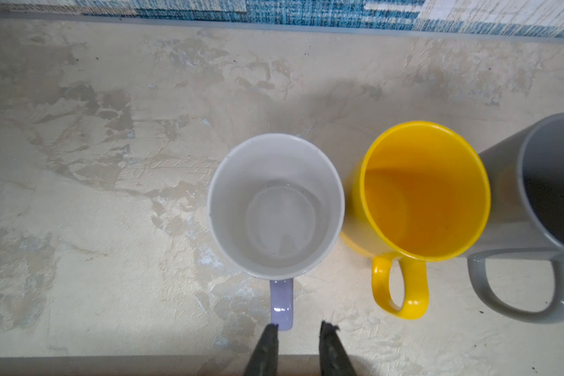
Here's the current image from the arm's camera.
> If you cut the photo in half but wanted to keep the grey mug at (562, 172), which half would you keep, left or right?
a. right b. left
a
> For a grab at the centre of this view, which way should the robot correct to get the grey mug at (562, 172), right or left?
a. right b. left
a
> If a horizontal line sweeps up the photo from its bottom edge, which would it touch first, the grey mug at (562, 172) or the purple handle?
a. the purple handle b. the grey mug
a
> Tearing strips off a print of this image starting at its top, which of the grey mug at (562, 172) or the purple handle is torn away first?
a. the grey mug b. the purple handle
a
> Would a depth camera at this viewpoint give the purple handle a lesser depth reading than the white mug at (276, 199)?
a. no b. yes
b
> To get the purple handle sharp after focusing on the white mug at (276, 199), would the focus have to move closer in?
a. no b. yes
b
